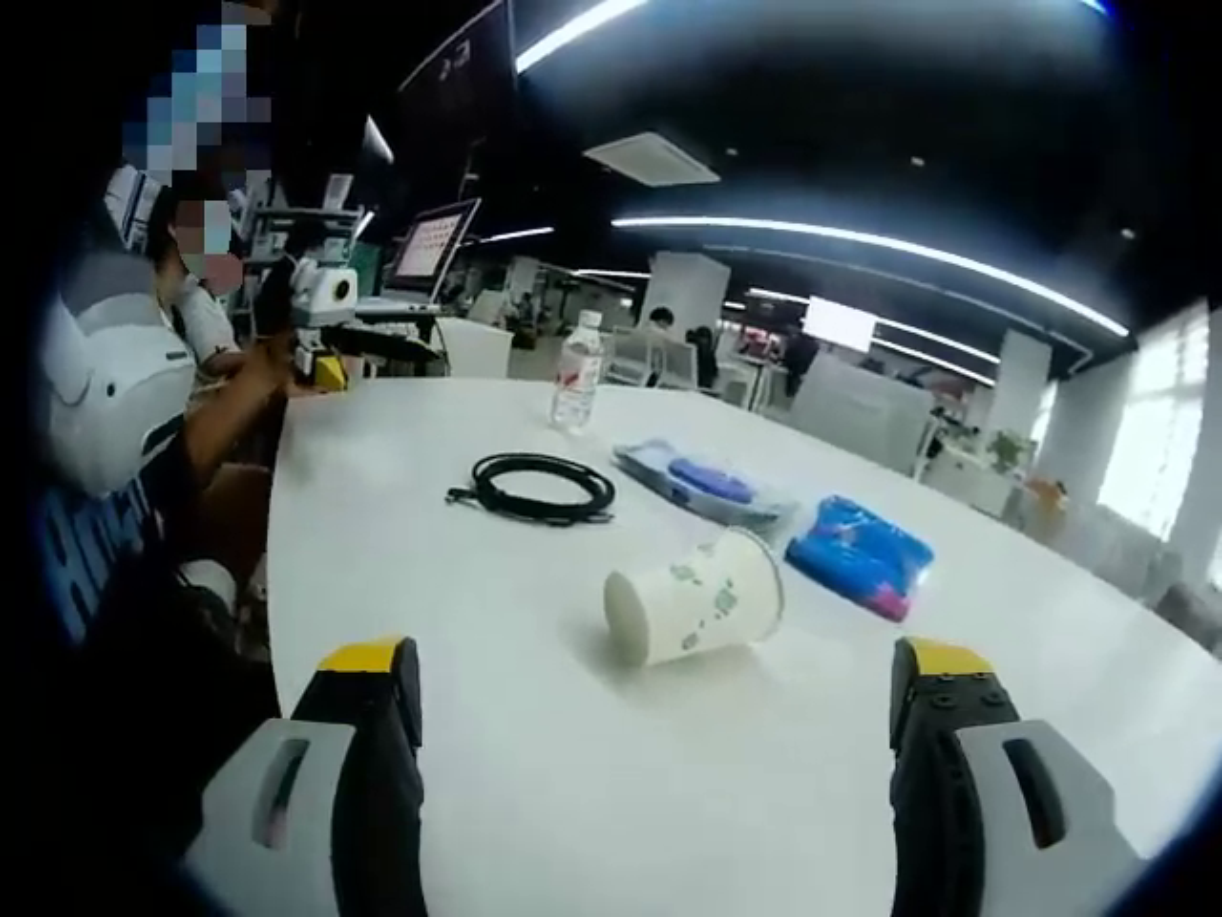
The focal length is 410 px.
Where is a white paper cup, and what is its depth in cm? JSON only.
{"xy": [718, 597], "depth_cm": 19.8}
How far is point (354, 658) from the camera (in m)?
0.077
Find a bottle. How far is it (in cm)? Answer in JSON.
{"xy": [579, 371], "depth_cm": 55.4}
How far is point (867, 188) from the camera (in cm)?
246.7
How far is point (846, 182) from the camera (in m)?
2.518
